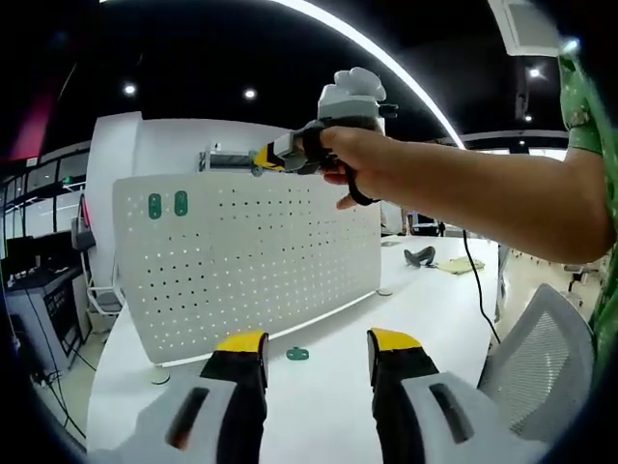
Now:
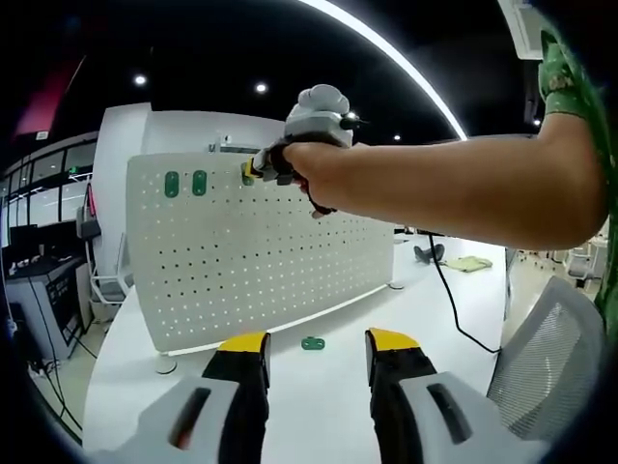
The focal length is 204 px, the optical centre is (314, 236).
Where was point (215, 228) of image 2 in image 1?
[199, 246]
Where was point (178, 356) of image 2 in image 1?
[171, 367]
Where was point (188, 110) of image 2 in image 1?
[179, 118]
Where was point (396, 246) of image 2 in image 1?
[384, 251]
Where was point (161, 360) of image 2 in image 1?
[156, 371]
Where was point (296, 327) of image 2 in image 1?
[281, 338]
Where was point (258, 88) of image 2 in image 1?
[247, 94]
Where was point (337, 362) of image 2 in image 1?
[321, 372]
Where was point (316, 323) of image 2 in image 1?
[300, 334]
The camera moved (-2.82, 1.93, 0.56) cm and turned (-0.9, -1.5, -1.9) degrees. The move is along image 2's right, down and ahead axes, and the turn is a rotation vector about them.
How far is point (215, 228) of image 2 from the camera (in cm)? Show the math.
Match in image 1: (199, 246)
Lens distortion: too large to triangulate
Depth ≈ 33.0 cm
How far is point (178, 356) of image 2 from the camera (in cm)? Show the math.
Match in image 1: (171, 367)
Lens distortion: too large to triangulate
Depth ≈ 27.9 cm
